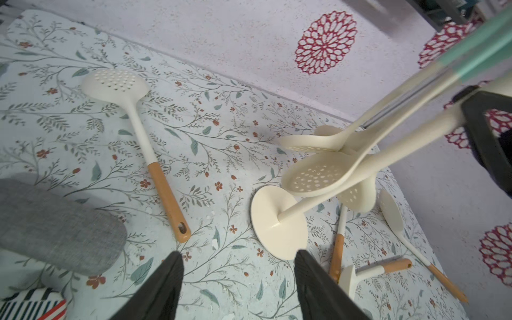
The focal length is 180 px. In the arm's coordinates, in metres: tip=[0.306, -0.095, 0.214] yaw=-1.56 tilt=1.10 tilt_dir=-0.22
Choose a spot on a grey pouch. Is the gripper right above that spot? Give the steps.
Grey pouch: at (55, 222)
Where the gripper would land: (182, 276)
Error right in the picture ~ -0.155 m
Error up in the picture ~ 0.046 m
Picture right, in the arm's axes = (cos(yaw), sin(yaw)) = (cos(-1.56), sin(-1.56)) = (0.011, -1.000)
Picture up, in the arm's axes = (-sin(yaw), cos(yaw)) = (1.000, 0.011)
Move = error right * picture right + error up * picture up = -0.155 * (0.011, -1.000) + 0.046 * (1.000, 0.011) = (0.044, 0.156) m
Target = tip + move = (0.306, -0.095) + (0.044, 0.156) = (0.350, 0.061) m
Length of the move = sqrt(0.044**2 + 0.156**2) = 0.162 m
Lined up (within 0.02 m)? 0.162 >= 0.02, so no
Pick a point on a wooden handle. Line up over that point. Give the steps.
Wooden handle: at (166, 191)
Where the gripper would land: (182, 276)
Error right in the picture ~ -0.048 m
Error up in the picture ~ 0.104 m
Picture right, in the arm's axes = (cos(yaw), sin(yaw)) = (cos(-1.56), sin(-1.56)) = (0.011, -1.000)
Picture up, in the arm's axes = (-sin(yaw), cos(yaw)) = (1.000, 0.011)
Move = error right * picture right + error up * picture up = -0.048 * (0.011, -1.000) + 0.104 * (1.000, 0.011) = (0.103, 0.049) m
Target = tip + move = (0.306, -0.095) + (0.103, 0.049) = (0.409, -0.046) m
Length of the move = sqrt(0.103**2 + 0.049**2) = 0.114 m
Lined up before moving (within 0.02 m)? 0.114 >= 0.02, so no
